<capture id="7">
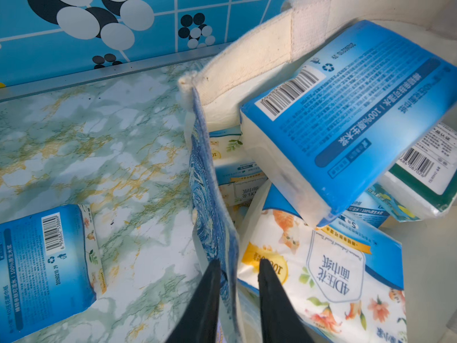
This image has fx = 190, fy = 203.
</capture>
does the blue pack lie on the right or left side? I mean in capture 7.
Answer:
right
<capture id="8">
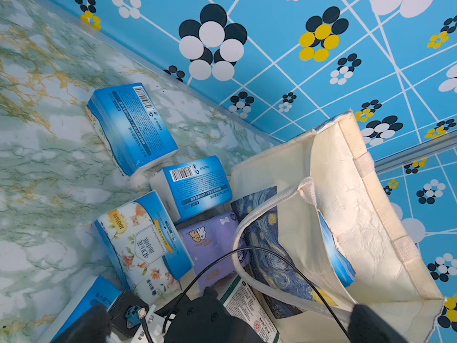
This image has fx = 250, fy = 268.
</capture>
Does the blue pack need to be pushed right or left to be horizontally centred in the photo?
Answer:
right
